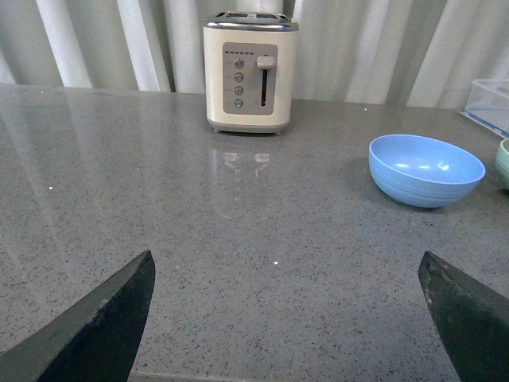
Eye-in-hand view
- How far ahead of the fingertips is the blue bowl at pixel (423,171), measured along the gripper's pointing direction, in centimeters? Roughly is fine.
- 33 centimetres
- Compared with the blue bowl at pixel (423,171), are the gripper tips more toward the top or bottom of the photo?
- bottom
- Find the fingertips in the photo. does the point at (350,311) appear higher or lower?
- lower
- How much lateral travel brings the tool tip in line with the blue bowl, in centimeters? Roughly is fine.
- 23 centimetres right
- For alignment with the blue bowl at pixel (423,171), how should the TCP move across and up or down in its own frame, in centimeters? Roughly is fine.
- 23 centimetres right, 13 centimetres down
